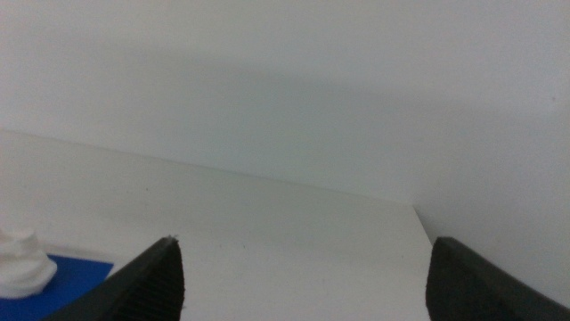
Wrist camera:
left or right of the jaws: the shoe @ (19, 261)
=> left
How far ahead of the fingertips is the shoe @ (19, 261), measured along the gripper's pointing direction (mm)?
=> 191mm
